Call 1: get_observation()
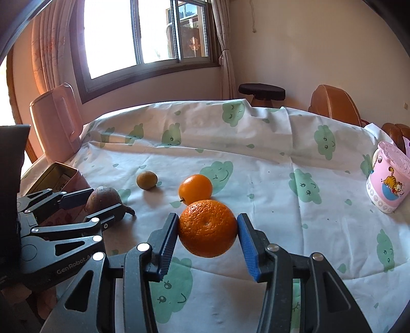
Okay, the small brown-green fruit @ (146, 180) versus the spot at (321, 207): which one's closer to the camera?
The spot at (321, 207).
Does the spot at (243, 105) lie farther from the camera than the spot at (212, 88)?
No.
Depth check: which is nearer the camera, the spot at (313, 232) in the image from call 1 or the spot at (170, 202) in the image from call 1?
The spot at (313, 232) in the image from call 1.
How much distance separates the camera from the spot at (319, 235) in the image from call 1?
12.8 cm.
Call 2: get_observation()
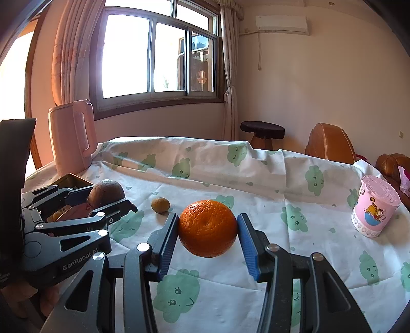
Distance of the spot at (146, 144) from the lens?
38.8 cm.
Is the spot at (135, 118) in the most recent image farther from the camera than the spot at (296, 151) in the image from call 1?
Yes.
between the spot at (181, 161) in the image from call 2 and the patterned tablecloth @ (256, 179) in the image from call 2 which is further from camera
The spot at (181, 161) in the image from call 2.
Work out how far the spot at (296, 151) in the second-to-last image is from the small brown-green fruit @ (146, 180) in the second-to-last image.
23.2 cm.
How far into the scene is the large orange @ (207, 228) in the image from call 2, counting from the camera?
10.3 cm.
